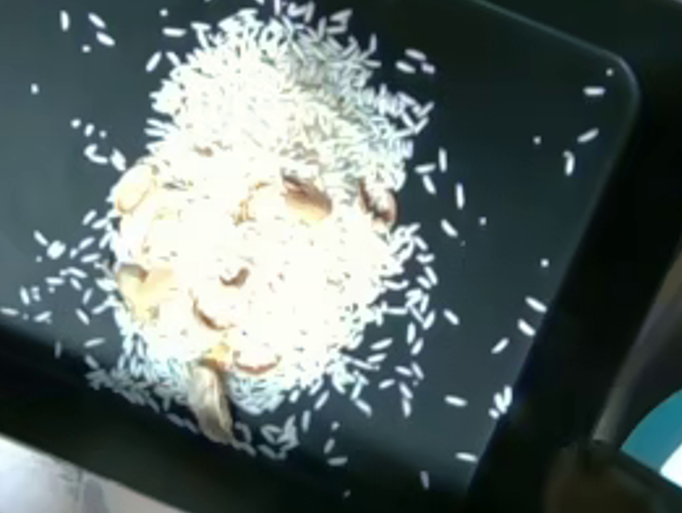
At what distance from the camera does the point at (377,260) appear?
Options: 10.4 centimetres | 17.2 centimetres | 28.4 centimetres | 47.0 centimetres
28.4 centimetres

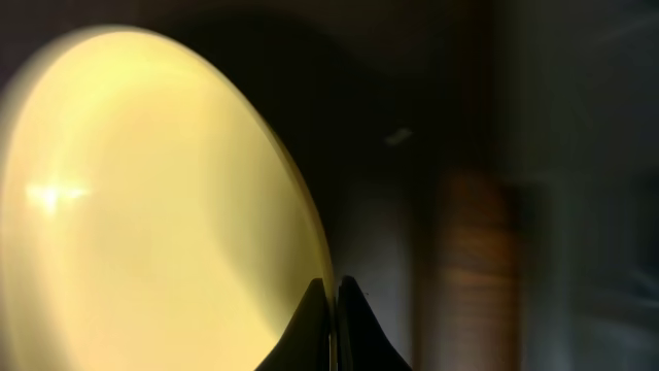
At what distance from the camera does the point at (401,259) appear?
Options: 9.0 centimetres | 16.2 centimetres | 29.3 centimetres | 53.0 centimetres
16.2 centimetres

